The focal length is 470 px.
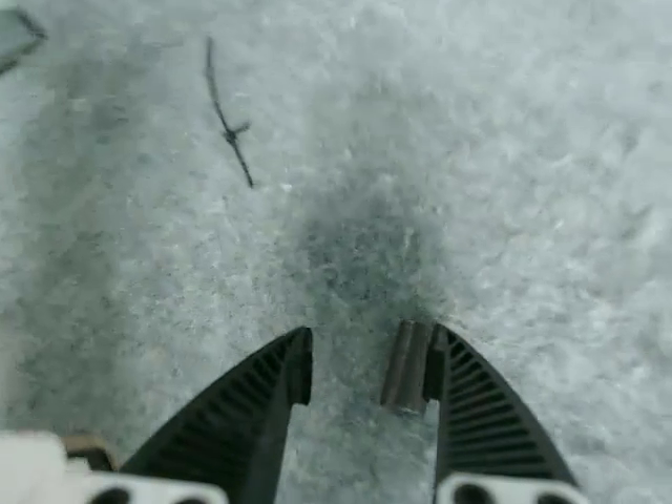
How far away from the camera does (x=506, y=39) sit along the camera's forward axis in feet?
0.821

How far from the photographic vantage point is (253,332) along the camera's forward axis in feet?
0.674

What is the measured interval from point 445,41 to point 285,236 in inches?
5.42

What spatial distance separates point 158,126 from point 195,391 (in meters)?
0.143

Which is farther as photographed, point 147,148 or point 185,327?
point 147,148

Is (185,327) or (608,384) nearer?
(608,384)

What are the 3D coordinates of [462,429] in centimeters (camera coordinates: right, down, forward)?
(2.2, 3.4, 9.1)

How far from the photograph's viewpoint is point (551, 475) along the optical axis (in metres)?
0.079

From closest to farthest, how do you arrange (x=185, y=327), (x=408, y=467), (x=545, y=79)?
(x=408, y=467), (x=185, y=327), (x=545, y=79)

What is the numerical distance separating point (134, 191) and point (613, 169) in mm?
230

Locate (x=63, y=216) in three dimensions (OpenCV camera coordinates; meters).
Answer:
(-0.144, -0.018, 0.241)

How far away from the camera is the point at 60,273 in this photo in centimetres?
22.9

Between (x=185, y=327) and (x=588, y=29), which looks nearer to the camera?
(x=185, y=327)

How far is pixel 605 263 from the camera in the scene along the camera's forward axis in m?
0.198

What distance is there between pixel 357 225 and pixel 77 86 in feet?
0.622

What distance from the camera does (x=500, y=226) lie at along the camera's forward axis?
0.688 ft

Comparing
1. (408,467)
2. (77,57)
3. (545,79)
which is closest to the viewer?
(408,467)

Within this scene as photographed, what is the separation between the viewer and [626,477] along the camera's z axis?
16.8cm

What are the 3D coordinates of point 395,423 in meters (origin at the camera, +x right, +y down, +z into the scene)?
(0.018, 0.067, 0.185)

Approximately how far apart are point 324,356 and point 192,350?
0.059 meters

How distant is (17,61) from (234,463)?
317 millimetres

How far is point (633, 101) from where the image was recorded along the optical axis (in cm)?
22.6

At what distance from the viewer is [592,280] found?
19.6 cm
